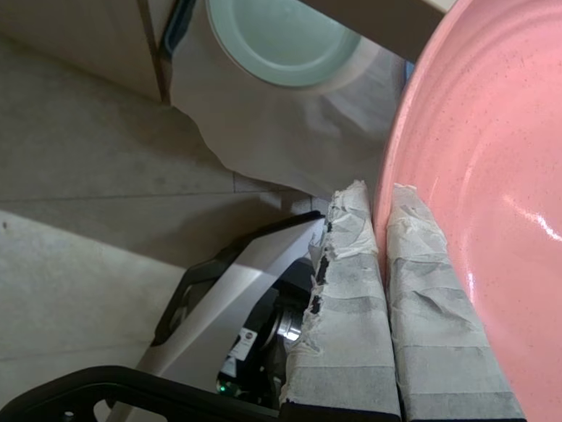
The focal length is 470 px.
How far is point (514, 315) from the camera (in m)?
0.164
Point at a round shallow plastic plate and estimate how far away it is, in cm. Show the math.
Pixel: (287, 43)
Edge pixels: (207, 0), (337, 71)
Size in the image = √((337 − 207)² + (71 − 0)²) = 148 px
True size ≈ 17.5 cm
Depth = focal length × true size / size in the image = 470 × 17.5 / 148 = 55.6 cm
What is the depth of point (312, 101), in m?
0.624
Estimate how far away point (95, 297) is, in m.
0.993
